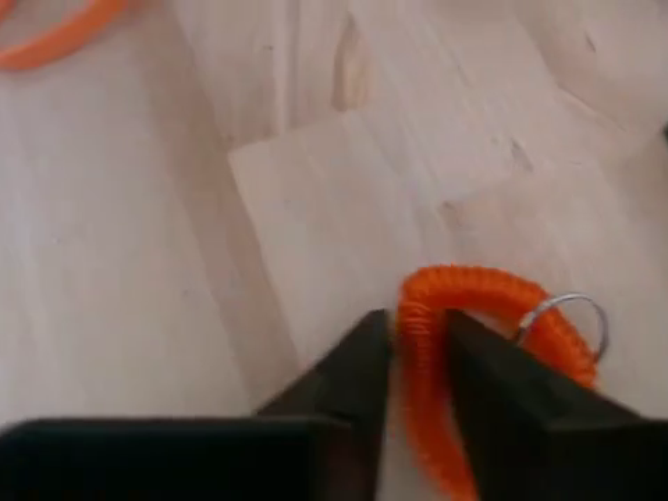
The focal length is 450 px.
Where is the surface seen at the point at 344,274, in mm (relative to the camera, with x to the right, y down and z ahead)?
(2, 5, 95)

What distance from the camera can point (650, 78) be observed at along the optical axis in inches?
3.85

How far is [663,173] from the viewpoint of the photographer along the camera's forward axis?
9.4 centimetres

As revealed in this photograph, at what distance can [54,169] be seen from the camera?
105mm

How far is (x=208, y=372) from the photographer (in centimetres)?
8.9

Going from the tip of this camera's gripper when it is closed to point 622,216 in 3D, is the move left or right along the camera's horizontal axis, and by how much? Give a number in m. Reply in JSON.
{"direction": "right", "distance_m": 0.043}

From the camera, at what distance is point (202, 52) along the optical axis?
107 millimetres

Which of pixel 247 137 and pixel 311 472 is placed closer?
pixel 311 472

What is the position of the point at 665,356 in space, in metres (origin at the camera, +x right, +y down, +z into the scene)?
(0.066, 0.021, 0.083)

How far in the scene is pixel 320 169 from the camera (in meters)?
0.100

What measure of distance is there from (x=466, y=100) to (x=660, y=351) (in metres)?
0.067

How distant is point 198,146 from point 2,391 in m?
0.061

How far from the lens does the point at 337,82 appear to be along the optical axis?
0.339 feet

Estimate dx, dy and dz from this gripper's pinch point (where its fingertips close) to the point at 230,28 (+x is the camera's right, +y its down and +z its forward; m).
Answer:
(-0.045, -0.072, 0.000)

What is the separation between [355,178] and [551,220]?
4.4 centimetres

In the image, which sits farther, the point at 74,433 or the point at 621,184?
the point at 621,184

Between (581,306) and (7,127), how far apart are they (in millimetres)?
130

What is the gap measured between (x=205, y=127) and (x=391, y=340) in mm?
62

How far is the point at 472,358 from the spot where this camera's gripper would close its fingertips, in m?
0.029

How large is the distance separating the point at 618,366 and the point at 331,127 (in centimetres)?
7.8

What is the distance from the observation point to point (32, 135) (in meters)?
0.107

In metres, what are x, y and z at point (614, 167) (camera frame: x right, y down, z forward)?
(0.063, -0.019, 0.095)

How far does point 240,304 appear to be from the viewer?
9.1 cm

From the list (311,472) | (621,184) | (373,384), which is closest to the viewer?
(311,472)

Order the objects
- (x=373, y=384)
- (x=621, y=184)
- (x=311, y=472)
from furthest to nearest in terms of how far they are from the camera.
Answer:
(x=621, y=184) > (x=373, y=384) > (x=311, y=472)
